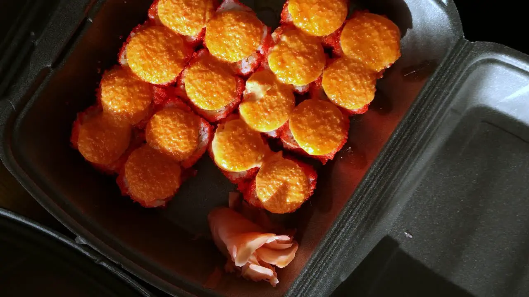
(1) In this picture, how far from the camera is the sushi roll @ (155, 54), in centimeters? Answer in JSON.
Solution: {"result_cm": 29.8}
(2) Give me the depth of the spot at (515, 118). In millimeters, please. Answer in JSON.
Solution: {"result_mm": 311}
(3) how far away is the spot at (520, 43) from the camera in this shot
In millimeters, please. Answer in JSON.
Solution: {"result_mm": 323}
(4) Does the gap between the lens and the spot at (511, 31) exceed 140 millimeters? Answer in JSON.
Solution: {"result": true}
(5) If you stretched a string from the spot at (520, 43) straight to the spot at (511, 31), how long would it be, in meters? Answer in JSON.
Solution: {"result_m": 0.010}
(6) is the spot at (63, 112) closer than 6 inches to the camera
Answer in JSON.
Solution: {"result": false}
